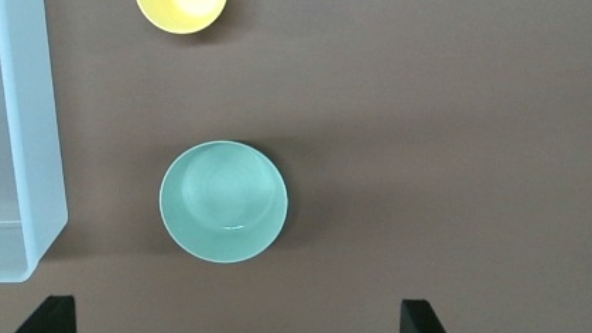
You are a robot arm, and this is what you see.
<question>Please work out how wide the bowl at x=222, y=199 is. Answer in metres.</question>
<answer>0.123 m</answer>
